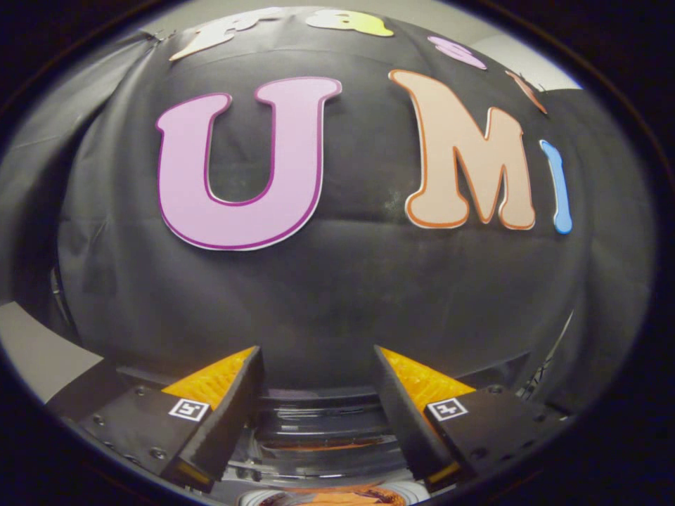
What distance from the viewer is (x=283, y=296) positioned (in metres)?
0.282

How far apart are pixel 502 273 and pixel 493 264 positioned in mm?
31

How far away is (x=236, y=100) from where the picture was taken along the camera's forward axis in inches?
9.63

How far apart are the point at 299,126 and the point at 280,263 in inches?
8.16

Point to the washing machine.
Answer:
(318, 432)

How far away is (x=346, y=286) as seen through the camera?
0.287 metres

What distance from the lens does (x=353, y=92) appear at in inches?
10.02

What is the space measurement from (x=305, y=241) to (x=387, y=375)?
20.4 centimetres

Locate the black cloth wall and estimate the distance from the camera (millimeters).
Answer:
[318,281], 283 millimeters

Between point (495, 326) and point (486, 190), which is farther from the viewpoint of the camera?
point (495, 326)

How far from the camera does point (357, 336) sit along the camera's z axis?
30.0 centimetres

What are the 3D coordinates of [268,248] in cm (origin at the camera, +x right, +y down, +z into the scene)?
(-8.3, -0.7, 27.2)

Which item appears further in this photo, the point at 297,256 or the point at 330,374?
the point at 330,374

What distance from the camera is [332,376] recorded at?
0.309m

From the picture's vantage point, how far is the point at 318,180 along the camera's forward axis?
0.870 feet

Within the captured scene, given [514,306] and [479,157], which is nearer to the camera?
[479,157]

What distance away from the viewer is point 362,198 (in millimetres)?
274

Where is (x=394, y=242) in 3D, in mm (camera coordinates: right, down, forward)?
(73, -16, 285)

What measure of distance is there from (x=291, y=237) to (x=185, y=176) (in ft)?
0.599
